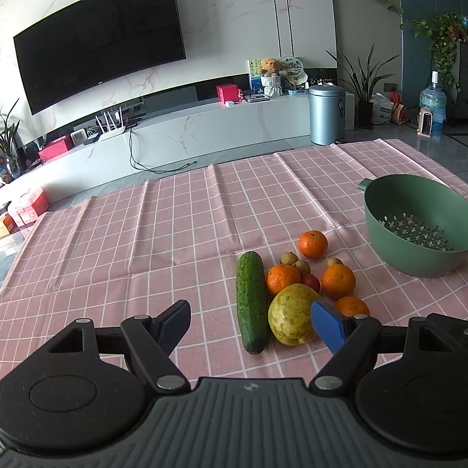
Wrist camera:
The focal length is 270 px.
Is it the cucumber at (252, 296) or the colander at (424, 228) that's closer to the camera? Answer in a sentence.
In this photo, of the cucumber at (252, 296) and the colander at (424, 228), the one closer to the camera is the cucumber.
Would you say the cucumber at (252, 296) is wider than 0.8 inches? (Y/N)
Y
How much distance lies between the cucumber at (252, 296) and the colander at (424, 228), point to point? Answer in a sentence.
The straight-line distance between the cucumber at (252, 296) and the colander at (424, 228) is 34 centimeters.
